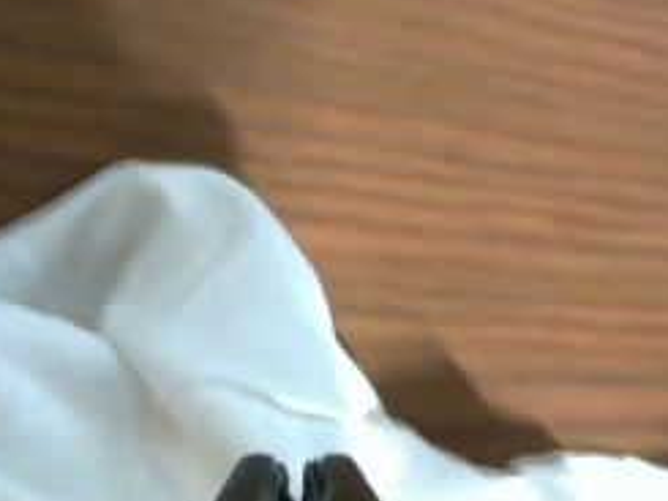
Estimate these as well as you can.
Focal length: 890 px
Estimate the camera's range to pixel (366, 69). Roughly is fine. 18cm
Tell me which of pixel (25, 385) and pixel (361, 287) sits nearer to the lens. pixel (25, 385)
the depth at pixel (486, 34)? Roughly is fine. 20cm
how far between pixel (383, 28) and pixel (25, 385)
Roughly is fine. 10cm
Compare pixel (573, 6) with pixel (383, 28): which one is closer to the camera? pixel (383, 28)
